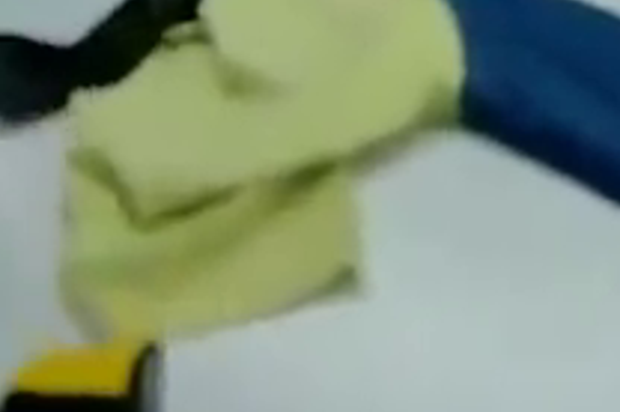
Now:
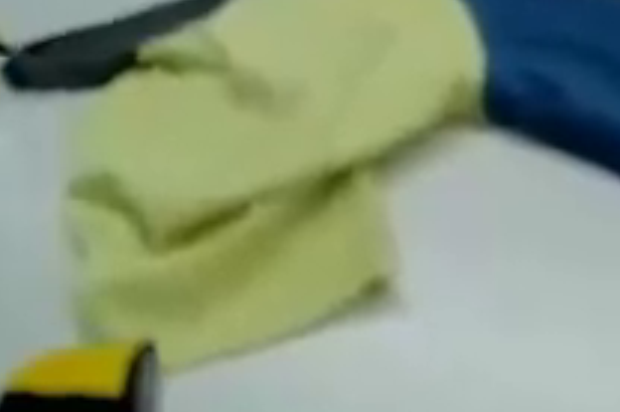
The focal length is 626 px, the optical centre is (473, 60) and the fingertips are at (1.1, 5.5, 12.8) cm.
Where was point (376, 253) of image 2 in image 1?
[353, 245]
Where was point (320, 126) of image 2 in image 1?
[305, 119]
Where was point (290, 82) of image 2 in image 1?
[278, 73]
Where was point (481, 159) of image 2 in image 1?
[455, 161]
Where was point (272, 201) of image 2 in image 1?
[256, 188]
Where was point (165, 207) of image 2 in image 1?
[152, 187]
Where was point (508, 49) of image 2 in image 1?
[487, 55]
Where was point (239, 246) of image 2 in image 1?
[222, 229]
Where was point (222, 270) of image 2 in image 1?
[203, 251]
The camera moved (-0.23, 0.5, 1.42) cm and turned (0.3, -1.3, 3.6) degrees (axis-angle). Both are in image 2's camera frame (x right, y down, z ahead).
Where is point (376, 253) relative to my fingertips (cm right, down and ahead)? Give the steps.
In image 1: (353, 245)
Lens distortion: small
Corrected for the turn = (353, 245) rotated by (-0.3, 1.3, -3.6) degrees = (379, 255)
Parallax in x = 379 - 376 = 3 px, too small to triangulate
Depth by eye: about 25.2 cm
Right of the camera: about -4.1 cm
Down from the camera: about 8.1 cm
Offset = (right, down, depth) - fingertips = (-4.1, 8.1, 25.2) - (1.1, 5.5, 12.8) = (-5.2, 2.6, 12.4) cm
Between the fingers? no
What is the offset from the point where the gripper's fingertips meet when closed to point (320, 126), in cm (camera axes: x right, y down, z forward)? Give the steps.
In image 1: (305, 119)
Lens distortion: small
Corrected for the turn = (305, 119) rotated by (-0.3, 1.3, -3.6) degrees = (324, 132)
Parallax in y = 132 - 126 = 6 px, too small to triangulate
Depth by eye: about 31.9 cm
Right of the camera: about -8.0 cm
Down from the camera: about 3.5 cm
Offset = (right, down, depth) - fingertips = (-8.0, 3.5, 31.9) - (1.1, 5.5, 12.8) = (-9.1, -2.0, 19.1) cm
Between the fingers? no
